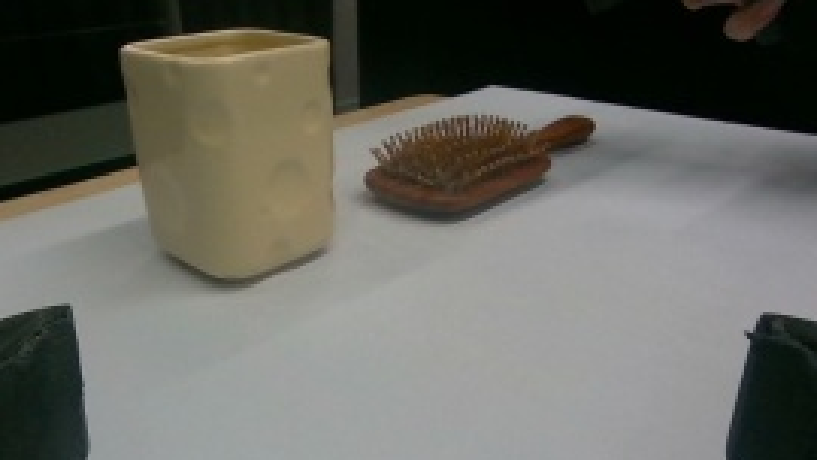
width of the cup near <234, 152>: 0.097 m
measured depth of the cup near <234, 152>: 0.299 m
